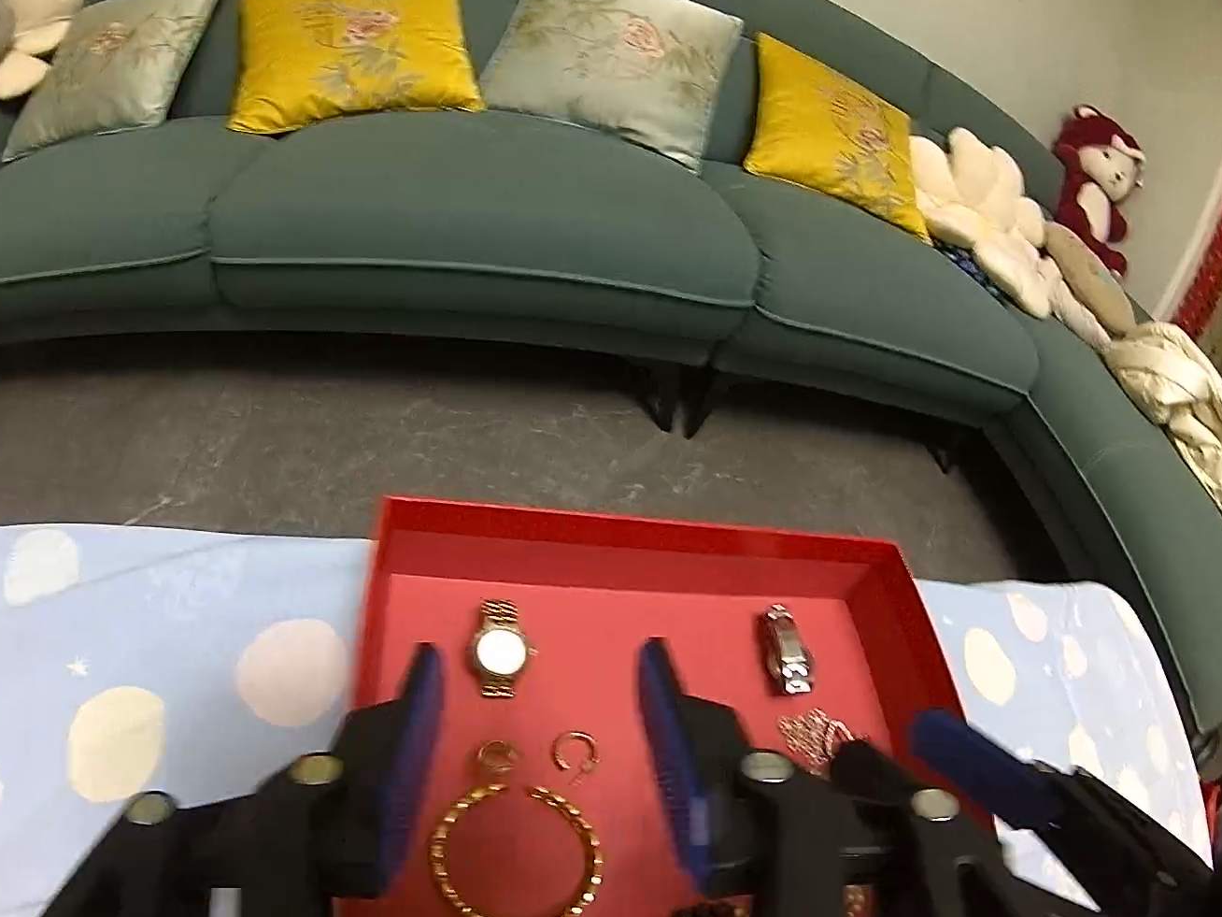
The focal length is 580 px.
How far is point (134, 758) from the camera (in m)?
0.163
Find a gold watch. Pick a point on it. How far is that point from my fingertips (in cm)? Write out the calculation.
Where the fingertips would meet: at (542, 667), depth: about 13.1 cm
Gold watch: at (501, 649), depth: about 21.0 cm
Forward = object depth - fingertip depth = 21.0 - 13.1 = 7.9 cm
Right of the fingertips: about -1.5 cm
Down from the fingertips: about 1.4 cm
Distance = sqrt(forward^2 + right^2 + down^2) = sqrt(7.9^2 + (-1.5)^2 + 1.4^2) = 8.2 cm
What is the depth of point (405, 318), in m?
0.681
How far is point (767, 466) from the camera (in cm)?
95.0
